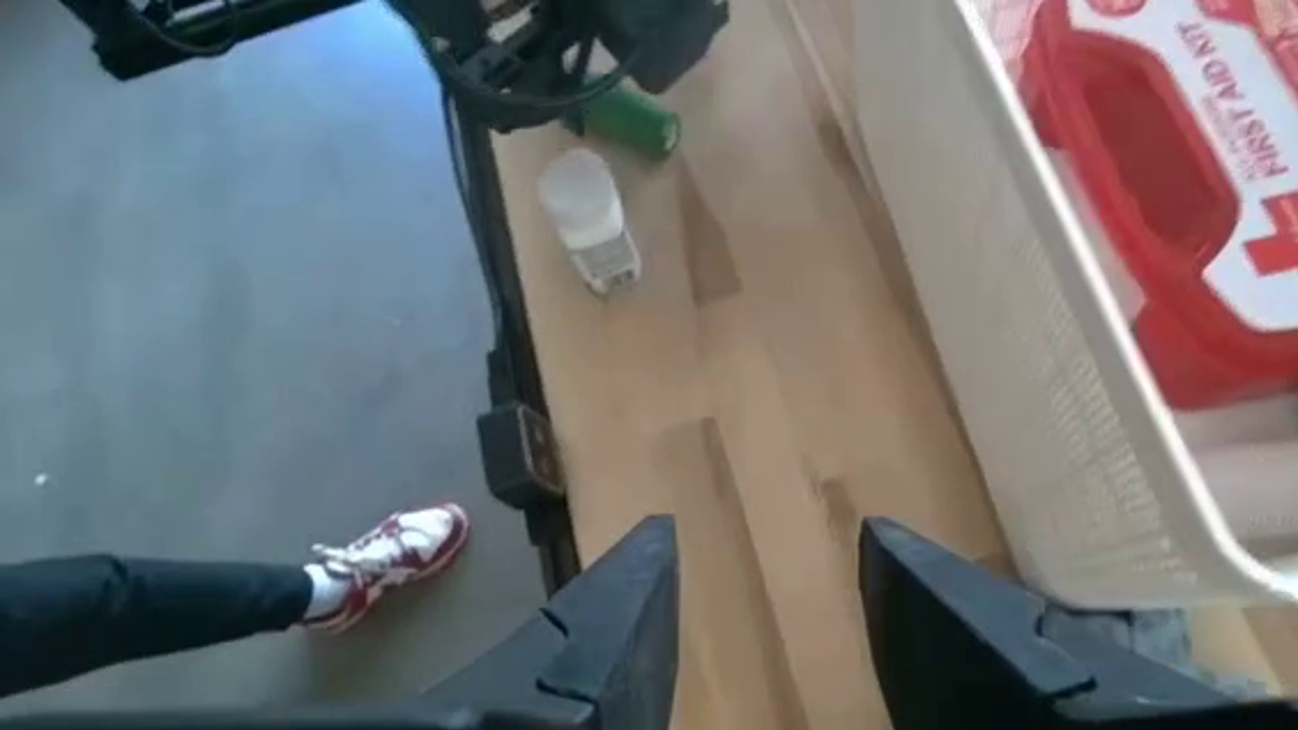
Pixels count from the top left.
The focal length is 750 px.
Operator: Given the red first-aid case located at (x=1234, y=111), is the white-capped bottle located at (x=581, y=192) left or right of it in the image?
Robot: left
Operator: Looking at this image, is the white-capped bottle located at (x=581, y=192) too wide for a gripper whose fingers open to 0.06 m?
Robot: no
